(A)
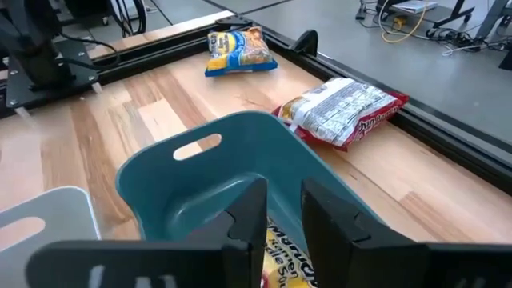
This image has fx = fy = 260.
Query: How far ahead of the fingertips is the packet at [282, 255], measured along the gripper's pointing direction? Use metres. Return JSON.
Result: {"estimate_m": 0.056}
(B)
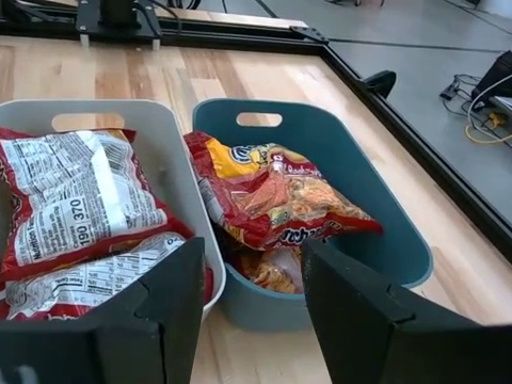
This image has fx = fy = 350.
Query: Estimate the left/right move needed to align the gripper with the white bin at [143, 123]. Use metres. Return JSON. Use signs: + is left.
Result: {"left_m": 0.083}
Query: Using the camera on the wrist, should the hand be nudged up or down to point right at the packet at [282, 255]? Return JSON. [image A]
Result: {"estimate": "down"}
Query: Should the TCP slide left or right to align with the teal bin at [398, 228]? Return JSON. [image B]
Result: {"estimate": "right"}
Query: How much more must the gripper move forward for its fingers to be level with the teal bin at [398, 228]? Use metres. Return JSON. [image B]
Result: {"estimate_m": 0.143}
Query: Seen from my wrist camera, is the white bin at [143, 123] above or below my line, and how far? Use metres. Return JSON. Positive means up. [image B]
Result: {"up_m": 0.006}
